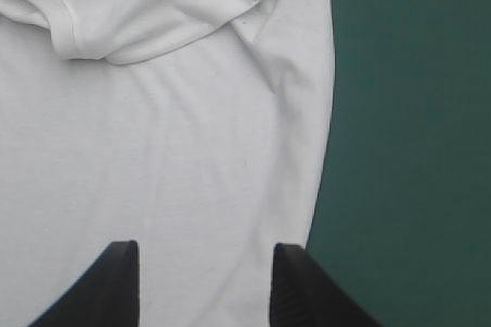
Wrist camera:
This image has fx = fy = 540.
the T-shirt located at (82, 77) lateral position vs fingertips: left 4.0 in
approach-axis distance from the gripper tips to the T-shirt: 13.5 in
